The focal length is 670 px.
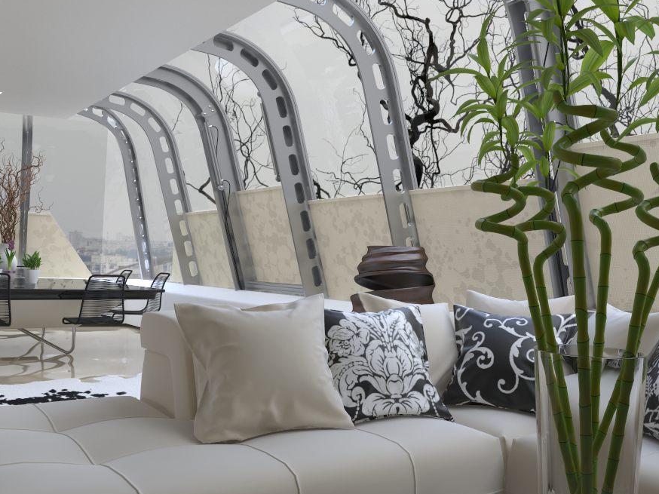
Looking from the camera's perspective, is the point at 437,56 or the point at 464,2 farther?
the point at 437,56

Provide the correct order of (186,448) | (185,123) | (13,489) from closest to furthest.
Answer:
(13,489)
(186,448)
(185,123)

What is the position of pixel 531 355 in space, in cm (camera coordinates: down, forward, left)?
(46, 285, -87)

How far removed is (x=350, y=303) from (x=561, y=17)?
5.29m

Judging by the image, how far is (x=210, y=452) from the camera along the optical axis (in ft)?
6.94

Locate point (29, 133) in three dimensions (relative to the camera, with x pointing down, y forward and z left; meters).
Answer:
(-1.68, 9.96, 4.42)

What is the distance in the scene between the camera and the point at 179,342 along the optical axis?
2714 millimetres

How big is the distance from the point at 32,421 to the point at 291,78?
4.80 metres

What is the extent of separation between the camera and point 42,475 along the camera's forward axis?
1.83 metres

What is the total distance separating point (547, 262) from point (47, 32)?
4.36 metres

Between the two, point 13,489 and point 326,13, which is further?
point 326,13

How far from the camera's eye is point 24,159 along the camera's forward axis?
10.1 metres

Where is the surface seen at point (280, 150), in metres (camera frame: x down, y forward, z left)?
(-0.98, 6.76, 0.49)

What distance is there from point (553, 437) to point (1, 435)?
1.83 m

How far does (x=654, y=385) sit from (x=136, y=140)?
910cm

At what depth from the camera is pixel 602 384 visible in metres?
1.15

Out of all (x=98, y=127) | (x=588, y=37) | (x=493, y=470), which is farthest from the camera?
(x=98, y=127)

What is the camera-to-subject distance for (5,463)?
1.96 metres

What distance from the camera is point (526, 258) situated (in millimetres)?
1270

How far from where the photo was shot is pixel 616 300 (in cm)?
435

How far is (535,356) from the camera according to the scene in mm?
1254

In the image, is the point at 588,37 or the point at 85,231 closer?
the point at 588,37

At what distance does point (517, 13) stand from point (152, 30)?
2.87m
